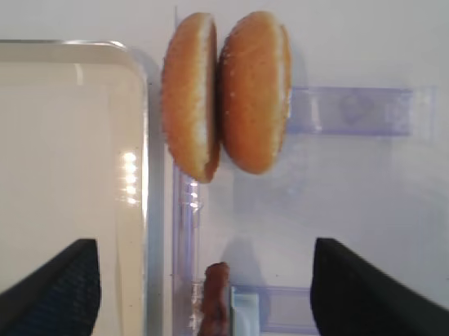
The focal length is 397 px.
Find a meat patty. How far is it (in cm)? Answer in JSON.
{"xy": [214, 327], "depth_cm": 21.2}
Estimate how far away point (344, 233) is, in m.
0.292
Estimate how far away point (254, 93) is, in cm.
19.7
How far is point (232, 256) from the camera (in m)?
0.300
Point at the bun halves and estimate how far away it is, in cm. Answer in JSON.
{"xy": [224, 91], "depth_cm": 21.2}
